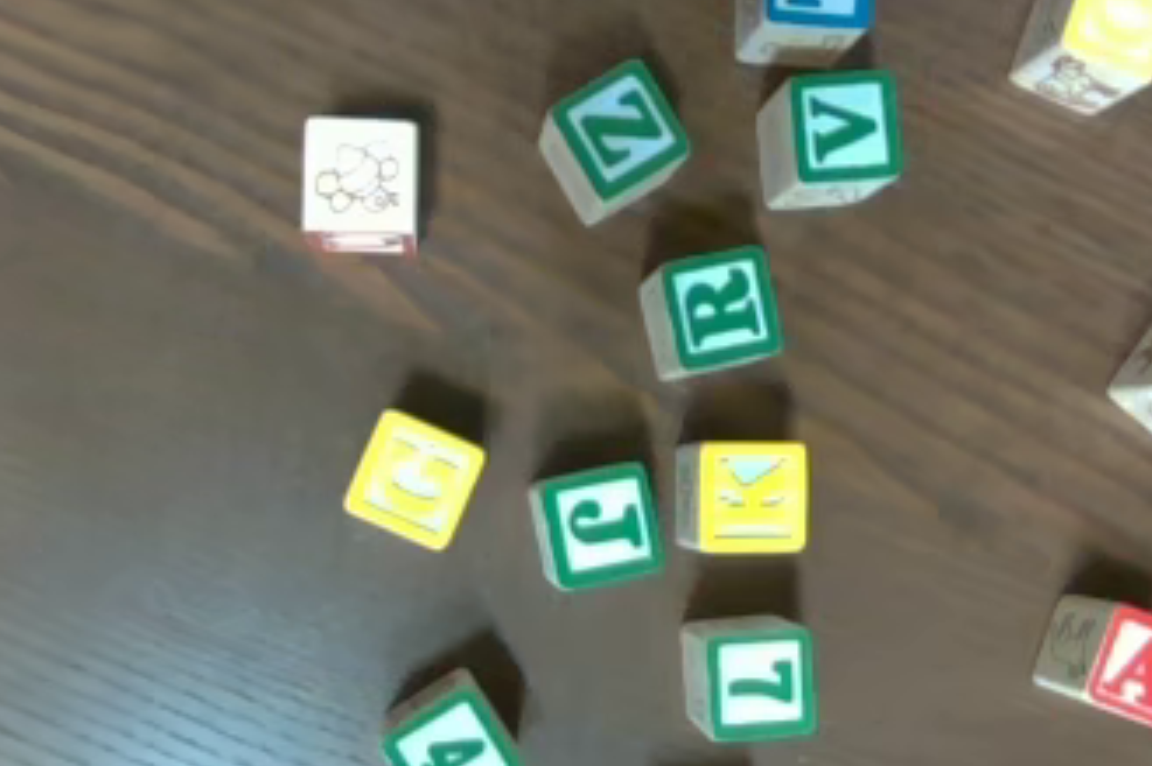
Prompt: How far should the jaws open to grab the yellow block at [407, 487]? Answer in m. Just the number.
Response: 0.03

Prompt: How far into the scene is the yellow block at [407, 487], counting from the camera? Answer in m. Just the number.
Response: 0.31

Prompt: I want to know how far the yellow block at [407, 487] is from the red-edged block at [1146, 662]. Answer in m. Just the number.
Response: 0.22

